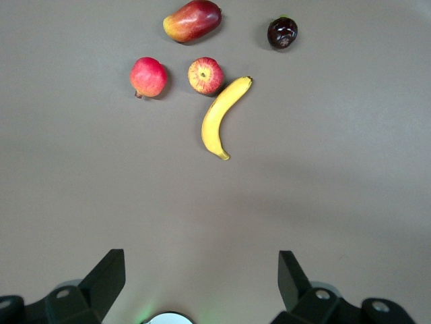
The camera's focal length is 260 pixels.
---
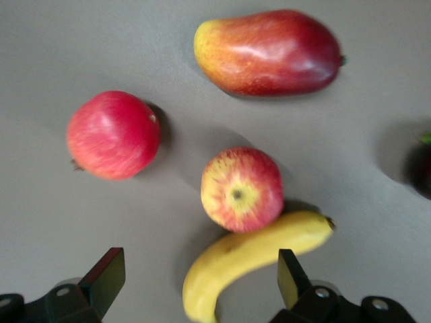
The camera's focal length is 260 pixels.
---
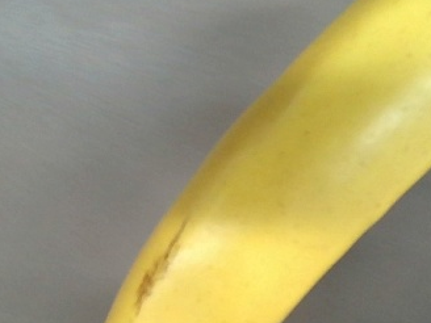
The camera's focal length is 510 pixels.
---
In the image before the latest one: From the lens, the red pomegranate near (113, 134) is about 203 millimetres away.
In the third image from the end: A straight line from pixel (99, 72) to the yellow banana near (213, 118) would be 289 millimetres long.
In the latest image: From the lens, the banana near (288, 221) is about 106 millimetres away.
